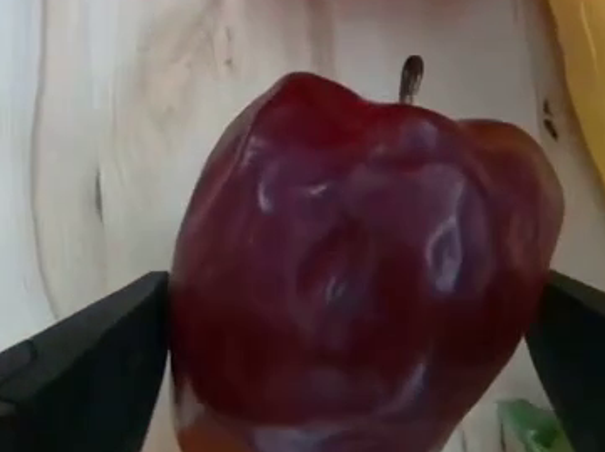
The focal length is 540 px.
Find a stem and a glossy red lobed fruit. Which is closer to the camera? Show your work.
Stem: pixel (413, 71), depth ~ 13.7 cm
Glossy red lobed fruit: pixel (376, 215), depth ~ 7.9 cm
Compare the depths: 7.9 < 13.7
Closer: glossy red lobed fruit
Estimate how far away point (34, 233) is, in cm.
14.2
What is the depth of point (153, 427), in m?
0.140
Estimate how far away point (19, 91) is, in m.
0.142
